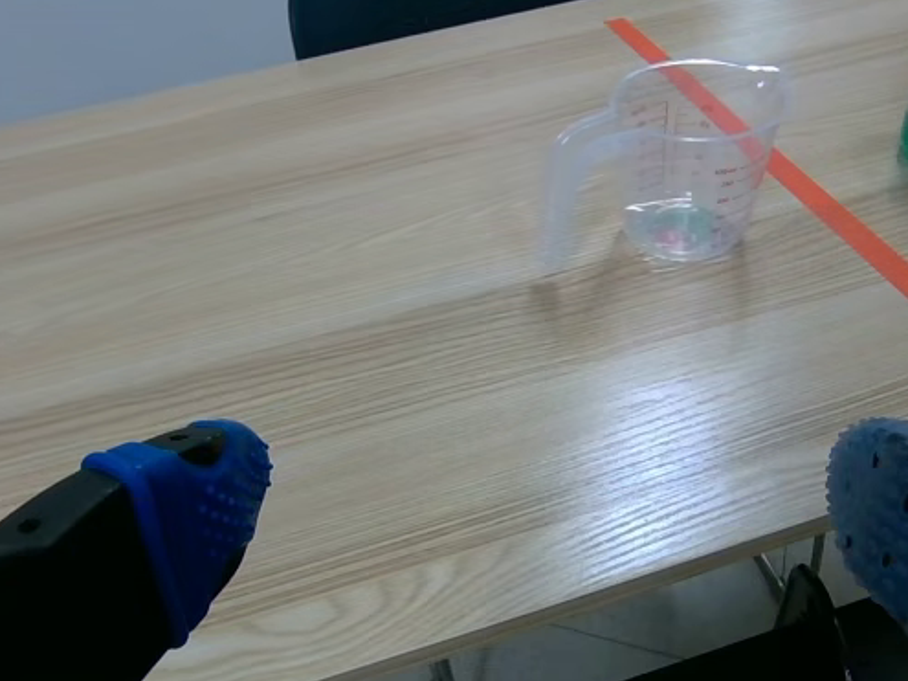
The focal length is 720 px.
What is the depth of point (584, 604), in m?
0.296
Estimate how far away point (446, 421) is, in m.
0.361
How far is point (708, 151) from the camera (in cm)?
36.1
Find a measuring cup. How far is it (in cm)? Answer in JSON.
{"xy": [729, 116], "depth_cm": 40.8}
